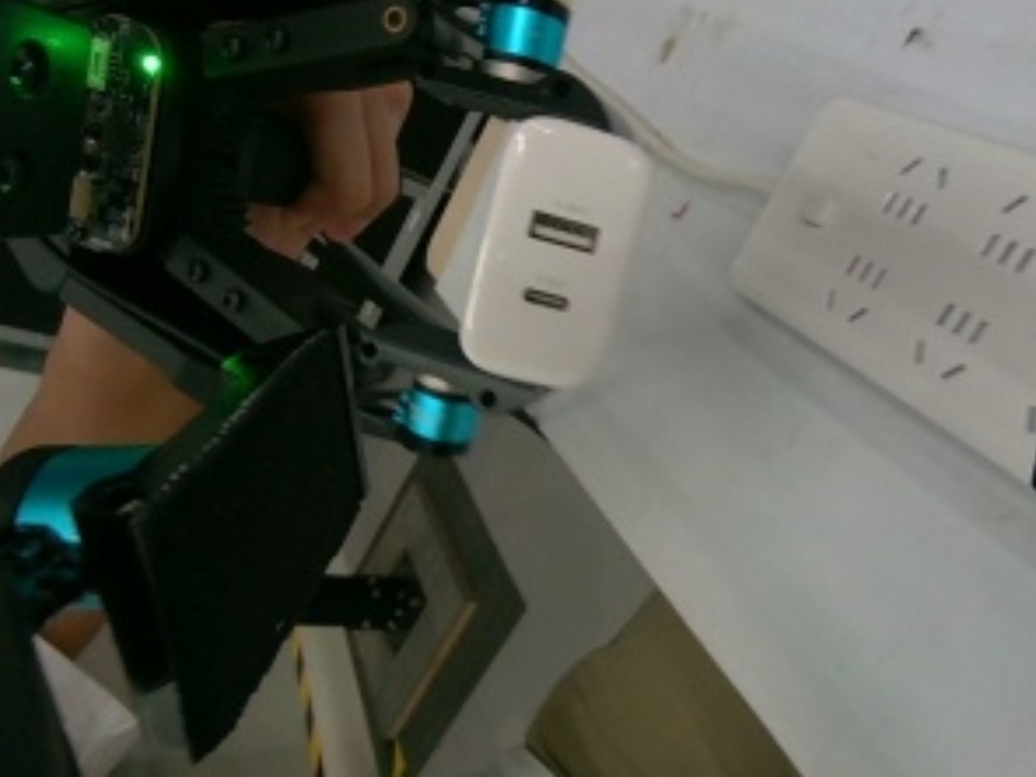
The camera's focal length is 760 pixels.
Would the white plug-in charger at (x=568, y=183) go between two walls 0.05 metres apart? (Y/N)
Y

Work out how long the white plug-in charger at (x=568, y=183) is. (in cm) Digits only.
5.0

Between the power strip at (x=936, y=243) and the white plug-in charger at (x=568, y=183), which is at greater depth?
power strip

